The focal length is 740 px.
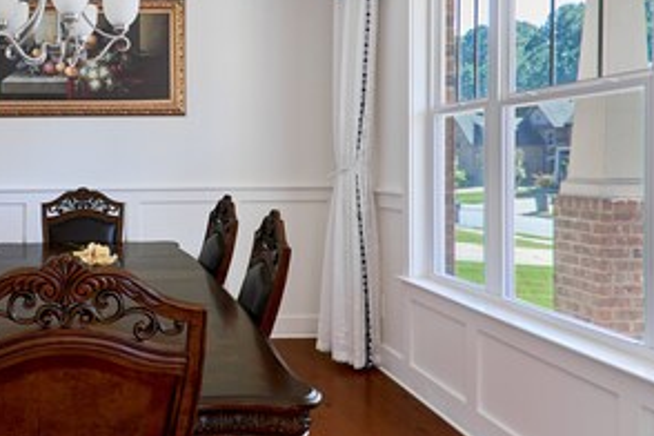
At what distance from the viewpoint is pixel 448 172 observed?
13.2ft

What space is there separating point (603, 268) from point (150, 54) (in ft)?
10.8

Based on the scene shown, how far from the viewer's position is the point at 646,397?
94.3 inches

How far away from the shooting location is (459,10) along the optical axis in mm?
3887

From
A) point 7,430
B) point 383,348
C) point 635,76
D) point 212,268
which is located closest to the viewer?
point 7,430

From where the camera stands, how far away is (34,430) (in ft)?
4.13

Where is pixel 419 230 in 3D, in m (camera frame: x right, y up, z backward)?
(0.48, -0.06, -4.18)

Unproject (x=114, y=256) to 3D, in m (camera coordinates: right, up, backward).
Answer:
(-0.95, -0.18, -3.23)

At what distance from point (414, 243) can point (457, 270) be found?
13.3 inches

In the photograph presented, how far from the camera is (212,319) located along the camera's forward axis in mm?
2275

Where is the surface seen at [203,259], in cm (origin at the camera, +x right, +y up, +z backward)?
(-56, -18, -332)

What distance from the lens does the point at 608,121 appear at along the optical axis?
2.73 meters

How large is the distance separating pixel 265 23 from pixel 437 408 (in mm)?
2744

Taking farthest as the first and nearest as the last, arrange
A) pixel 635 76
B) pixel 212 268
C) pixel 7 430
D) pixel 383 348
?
pixel 383 348
pixel 212 268
pixel 635 76
pixel 7 430

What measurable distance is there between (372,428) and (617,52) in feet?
6.44

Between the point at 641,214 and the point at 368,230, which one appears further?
the point at 368,230

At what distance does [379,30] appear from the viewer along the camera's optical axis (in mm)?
4513

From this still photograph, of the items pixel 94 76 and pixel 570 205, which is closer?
pixel 570 205

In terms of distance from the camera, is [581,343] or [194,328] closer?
[194,328]

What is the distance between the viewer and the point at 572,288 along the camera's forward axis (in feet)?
9.70

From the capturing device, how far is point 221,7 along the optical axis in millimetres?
4995

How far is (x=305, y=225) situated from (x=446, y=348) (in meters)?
1.74

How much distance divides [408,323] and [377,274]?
19.4 inches
